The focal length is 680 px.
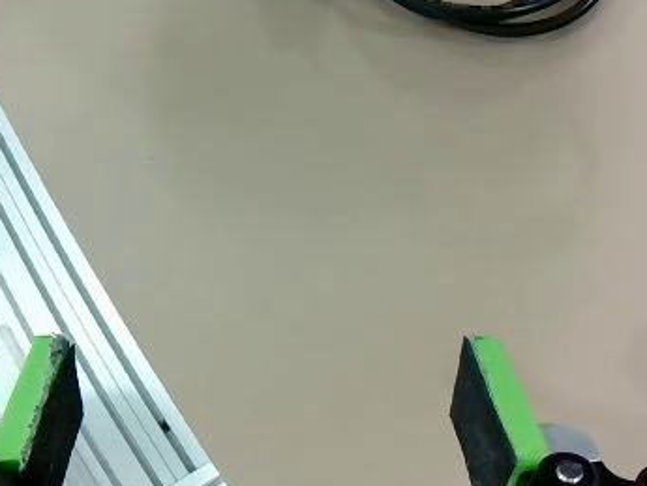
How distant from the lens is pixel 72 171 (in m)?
0.348

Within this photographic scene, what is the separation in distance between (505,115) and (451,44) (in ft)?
0.145

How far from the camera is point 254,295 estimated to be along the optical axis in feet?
1.071

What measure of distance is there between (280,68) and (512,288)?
156 millimetres

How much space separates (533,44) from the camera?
31.2cm

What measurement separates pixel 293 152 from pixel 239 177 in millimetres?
30

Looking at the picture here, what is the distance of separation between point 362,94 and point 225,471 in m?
0.197

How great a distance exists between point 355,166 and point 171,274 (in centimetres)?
10.6

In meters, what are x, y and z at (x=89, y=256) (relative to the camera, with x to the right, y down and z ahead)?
(-0.122, 0.008, 0.342)

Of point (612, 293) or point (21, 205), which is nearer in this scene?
point (612, 293)

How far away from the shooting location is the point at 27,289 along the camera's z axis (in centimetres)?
50.9

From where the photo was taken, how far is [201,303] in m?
0.330

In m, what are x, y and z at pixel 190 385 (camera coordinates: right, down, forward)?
(-0.065, 0.071, 0.328)

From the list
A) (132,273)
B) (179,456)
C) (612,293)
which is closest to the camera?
(612,293)

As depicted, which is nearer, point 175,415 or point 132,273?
point 132,273

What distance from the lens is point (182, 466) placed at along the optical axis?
48.3 cm

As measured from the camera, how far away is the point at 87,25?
354 mm

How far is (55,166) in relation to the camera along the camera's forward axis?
35.0 cm

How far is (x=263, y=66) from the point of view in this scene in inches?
13.15

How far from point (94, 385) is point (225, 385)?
0.709 ft

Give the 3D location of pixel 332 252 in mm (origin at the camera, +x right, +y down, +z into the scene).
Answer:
(5, 5, 321)

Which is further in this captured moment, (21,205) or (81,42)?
(21,205)

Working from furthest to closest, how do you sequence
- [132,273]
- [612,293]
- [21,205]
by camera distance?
[21,205]
[132,273]
[612,293]
